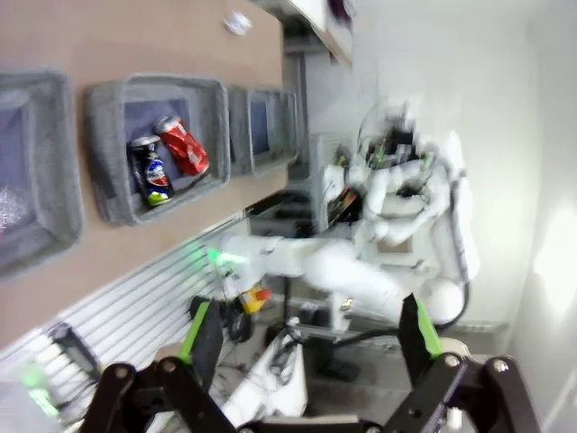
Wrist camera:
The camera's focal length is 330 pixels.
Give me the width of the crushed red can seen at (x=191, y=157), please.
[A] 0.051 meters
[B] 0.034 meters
A
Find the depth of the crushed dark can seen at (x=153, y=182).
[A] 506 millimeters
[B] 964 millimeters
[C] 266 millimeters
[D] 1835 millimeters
A
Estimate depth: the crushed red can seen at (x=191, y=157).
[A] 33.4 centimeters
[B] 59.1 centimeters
B
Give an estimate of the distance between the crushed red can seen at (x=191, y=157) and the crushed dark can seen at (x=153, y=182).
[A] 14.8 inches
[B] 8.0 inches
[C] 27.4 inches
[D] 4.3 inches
D
